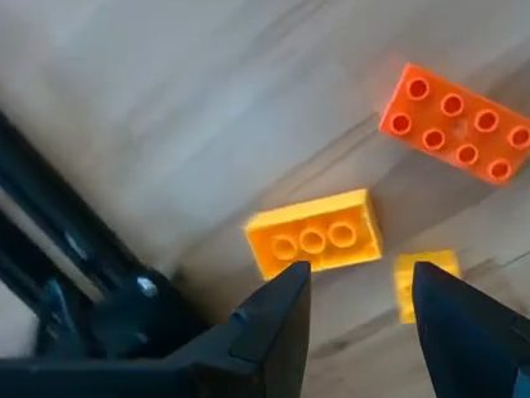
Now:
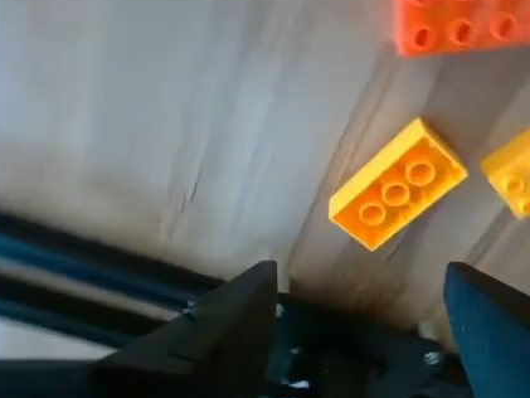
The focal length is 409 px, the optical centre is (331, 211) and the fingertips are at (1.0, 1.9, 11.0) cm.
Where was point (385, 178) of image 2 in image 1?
[310, 222]
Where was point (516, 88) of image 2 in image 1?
[456, 210]
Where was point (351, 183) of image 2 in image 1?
[281, 211]
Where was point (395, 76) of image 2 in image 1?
[366, 142]
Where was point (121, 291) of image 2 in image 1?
[18, 200]
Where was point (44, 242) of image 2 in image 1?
out of view
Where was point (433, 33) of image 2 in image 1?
[410, 125]
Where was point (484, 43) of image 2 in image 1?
[444, 155]
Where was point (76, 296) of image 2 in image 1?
out of view
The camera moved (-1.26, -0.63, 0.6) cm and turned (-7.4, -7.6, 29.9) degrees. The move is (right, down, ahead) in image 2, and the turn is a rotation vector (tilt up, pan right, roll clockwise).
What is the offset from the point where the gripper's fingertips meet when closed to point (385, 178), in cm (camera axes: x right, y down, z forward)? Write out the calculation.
Match in image 1: (310, 222)
Lens distortion: small
With the camera's turn undone = (310, 222) rotated by (7.4, 7.6, -29.9) degrees = (357, 166)
Shift in x = 357 - 385 = -28 px
Pixels from centre = 357 - 331 = 26 px
Depth = (focal length * move right - pixels from centre * move ahead) / shift = (409 * (-1.26) - 26 * 0.6) / (-28) = (-515.34 - 15.6) / (-28) = -530.94 / (-28) = 19.0 cm
Right of the camera = (x - centre x) * depth / focal length = (385 - 331) * 19.0 / 409 = 2.5 cm
Down from the camera = (y - centre y) * depth / focal length = (178 - 211) * 19.0 / 409 = -1.5 cm
From the fingertips = (right, down, depth) - fingertips = (2.5, -1.5, 19.0) - (1.0, 1.9, 11.0) = (1.5, -3.4, 8.0) cm
Would the fingertips close on that exact spot? no
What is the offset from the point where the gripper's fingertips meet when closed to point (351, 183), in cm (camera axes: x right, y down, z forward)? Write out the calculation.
Match in image 1: (281, 211)
Lens distortion: small
With the camera's turn undone = (281, 211) rotated by (7.4, 7.6, -29.9) degrees = (326, 172)
Shift in x = 326 - 351 = -25 px
Pixels from centre = 326 - 331 = -5 px
Depth = (focal length * move right - pixels from centre * move ahead) / shift = (409 * (-1.26) - (-5) * 0.6) / (-25) = (-515.34 - (-3)) / (-25) = -512.34 / (-25) = 20.5 cm
Right of the camera = (x - centre x) * depth / focal length = (351 - 331) * 20.5 / 409 = 1.0 cm
Down from the camera = (y - centre y) * depth / focal length = (183 - 211) * 20.5 / 409 = -1.4 cm
From the fingertips = (right, down, depth) - fingertips = (1.0, -1.4, 20.5) - (1.0, 1.9, 11.0) = (0.0, -3.3, 9.5) cm
Would the fingertips close on that exact spot? no
